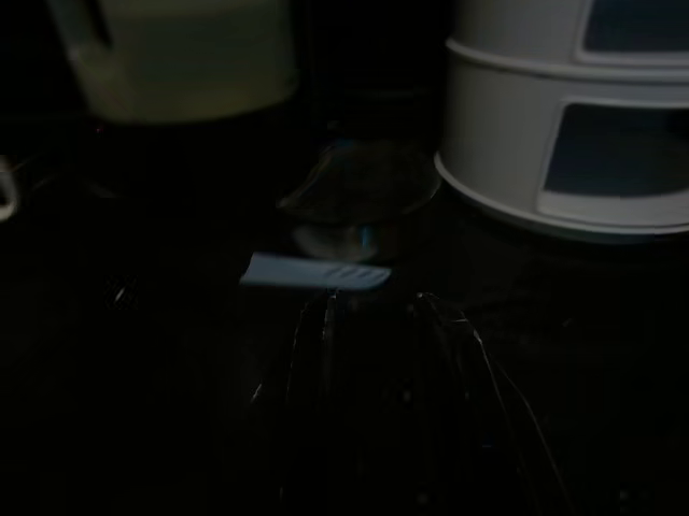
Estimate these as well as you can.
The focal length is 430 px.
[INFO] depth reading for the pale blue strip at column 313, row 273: 28.3 centimetres
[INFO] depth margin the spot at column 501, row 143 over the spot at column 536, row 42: 4.5 centimetres
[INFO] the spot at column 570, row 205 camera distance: 30.5 centimetres
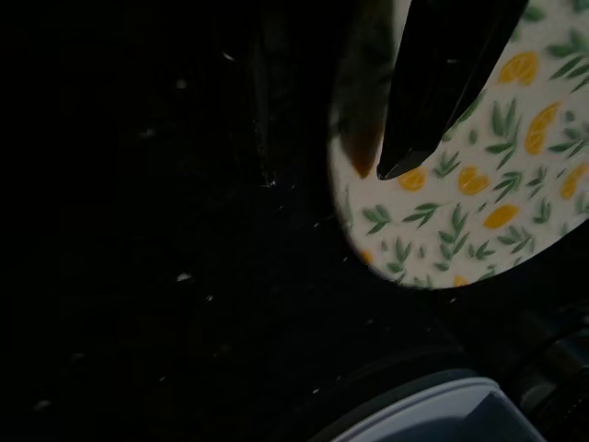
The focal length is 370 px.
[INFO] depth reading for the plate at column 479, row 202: 16.4 centimetres
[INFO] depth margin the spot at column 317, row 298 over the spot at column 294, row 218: 3.2 centimetres
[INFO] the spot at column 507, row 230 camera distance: 18.3 centimetres
